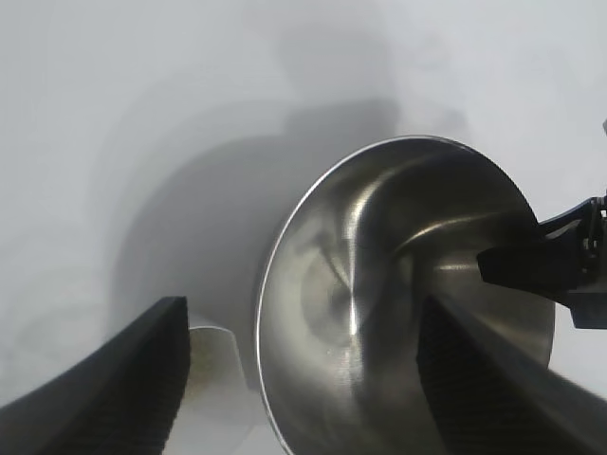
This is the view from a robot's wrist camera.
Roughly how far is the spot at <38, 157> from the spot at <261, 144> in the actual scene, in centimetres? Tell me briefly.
Going straight from the spot at <38, 157> to the spot at <261, 144> covers 14.0 centimetres.
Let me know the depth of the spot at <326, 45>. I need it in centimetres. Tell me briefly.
In camera coordinates, the spot at <326, 45> has a depth of 37.8 centimetres.
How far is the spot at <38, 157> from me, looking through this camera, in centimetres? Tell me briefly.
The z-distance from the camera to the spot at <38, 157> is 29.2 centimetres.
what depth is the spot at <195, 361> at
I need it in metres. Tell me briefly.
In this image, the depth of the spot at <195, 361> is roughly 0.317 metres.
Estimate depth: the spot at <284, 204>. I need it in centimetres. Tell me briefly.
The spot at <284, 204> has a depth from the camera of 35.5 centimetres.
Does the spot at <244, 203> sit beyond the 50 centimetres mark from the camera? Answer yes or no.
No
